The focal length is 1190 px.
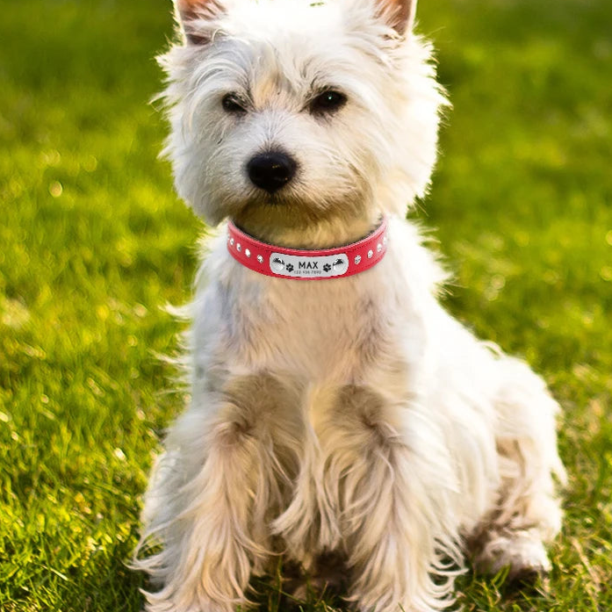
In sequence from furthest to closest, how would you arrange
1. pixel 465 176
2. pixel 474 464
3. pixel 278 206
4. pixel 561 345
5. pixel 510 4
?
pixel 510 4, pixel 465 176, pixel 561 345, pixel 474 464, pixel 278 206

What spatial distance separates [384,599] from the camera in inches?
133

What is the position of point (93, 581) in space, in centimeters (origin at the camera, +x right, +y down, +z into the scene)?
(-62, 80, 348)

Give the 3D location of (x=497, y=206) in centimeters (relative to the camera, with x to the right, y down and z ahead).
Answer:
(104, -54, 640)

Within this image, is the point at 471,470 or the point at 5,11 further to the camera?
the point at 5,11

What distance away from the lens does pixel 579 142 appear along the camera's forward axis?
7257mm

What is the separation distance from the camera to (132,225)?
5816mm

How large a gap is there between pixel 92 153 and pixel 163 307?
75.3 inches

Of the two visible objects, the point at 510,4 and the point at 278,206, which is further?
the point at 510,4

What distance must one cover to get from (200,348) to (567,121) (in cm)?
487

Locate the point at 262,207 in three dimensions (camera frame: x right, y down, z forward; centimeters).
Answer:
(-11, -25, 306)

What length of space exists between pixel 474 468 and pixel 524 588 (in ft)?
1.28

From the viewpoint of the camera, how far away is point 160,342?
189 inches

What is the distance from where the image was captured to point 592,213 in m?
6.37

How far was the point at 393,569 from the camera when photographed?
132 inches

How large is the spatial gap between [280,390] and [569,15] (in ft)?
21.8

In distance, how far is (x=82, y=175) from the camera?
6.25 metres

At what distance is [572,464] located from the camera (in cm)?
425

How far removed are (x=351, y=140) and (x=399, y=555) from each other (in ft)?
3.87

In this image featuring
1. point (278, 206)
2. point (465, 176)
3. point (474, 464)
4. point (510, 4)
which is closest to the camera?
point (278, 206)

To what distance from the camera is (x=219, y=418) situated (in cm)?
330

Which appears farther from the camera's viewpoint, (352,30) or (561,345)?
(561,345)

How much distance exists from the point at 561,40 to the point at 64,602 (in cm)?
642
